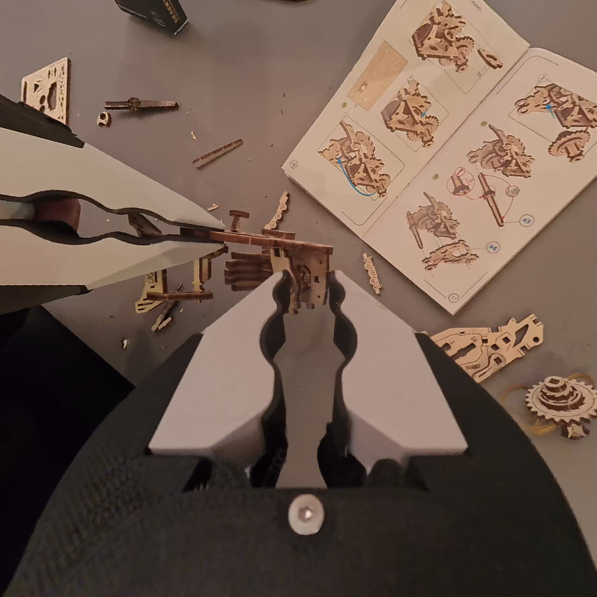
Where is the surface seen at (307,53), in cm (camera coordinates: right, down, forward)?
(1.0, -21.2, 26.7)

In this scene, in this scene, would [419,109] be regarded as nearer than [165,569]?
No

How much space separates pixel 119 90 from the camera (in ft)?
1.167

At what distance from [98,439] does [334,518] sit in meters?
0.051

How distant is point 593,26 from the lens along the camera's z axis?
0.617ft

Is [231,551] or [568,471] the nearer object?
[231,551]

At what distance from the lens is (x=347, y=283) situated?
0.393 feet

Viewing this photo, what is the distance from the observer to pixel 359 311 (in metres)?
0.103

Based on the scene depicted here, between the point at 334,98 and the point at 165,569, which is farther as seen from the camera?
the point at 334,98

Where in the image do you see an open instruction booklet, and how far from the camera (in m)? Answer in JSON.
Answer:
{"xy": [478, 143], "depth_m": 0.205}

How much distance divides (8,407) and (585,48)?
1.773ft

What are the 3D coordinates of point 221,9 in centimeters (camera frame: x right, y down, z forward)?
(-7.3, -28.3, 30.7)

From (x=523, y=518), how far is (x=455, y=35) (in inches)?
10.68

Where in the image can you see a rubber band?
(540, 430)

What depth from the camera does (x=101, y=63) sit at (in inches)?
14.61

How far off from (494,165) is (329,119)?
0.122 meters

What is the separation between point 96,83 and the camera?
372 mm

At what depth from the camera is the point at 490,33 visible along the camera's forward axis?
20.0cm

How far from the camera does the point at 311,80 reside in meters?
0.264
